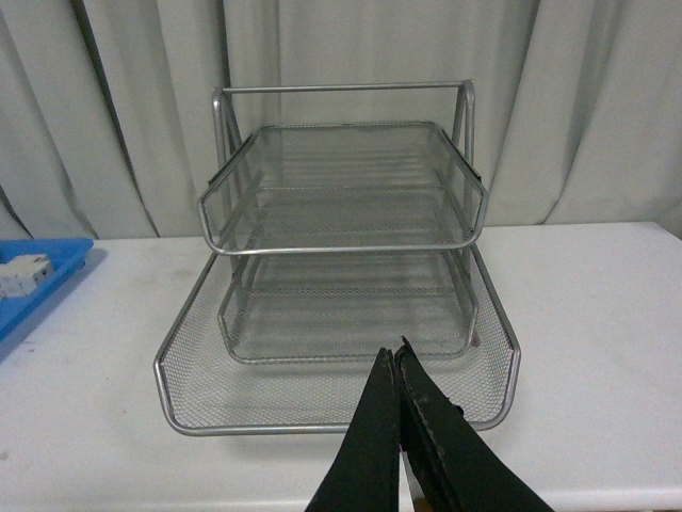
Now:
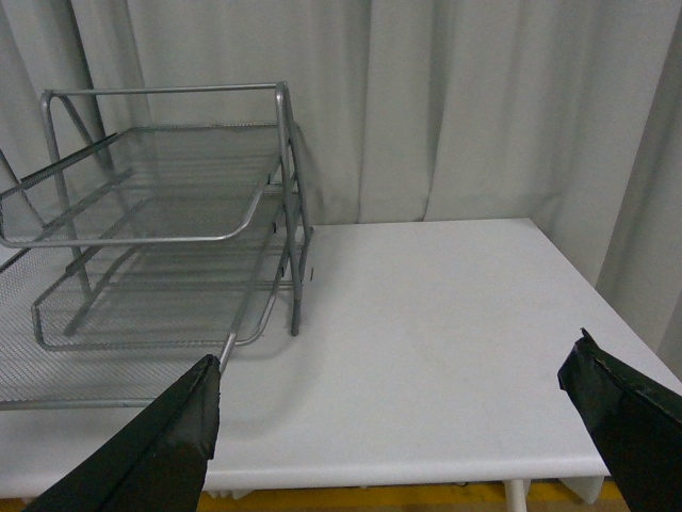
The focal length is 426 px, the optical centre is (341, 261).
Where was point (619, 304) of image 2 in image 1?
hidden
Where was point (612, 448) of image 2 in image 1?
on the gripper
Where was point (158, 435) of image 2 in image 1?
on the gripper
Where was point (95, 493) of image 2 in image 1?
on the gripper
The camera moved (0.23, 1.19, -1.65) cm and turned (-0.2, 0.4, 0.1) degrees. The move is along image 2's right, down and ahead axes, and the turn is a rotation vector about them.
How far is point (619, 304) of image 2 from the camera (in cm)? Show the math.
Same point in image 1: hidden, so can't triangulate
Depth ≈ 78.7 cm
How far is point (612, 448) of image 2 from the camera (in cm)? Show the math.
Same point in image 1: it moves with the camera, so can't triangulate
Depth ≈ 8.5 cm
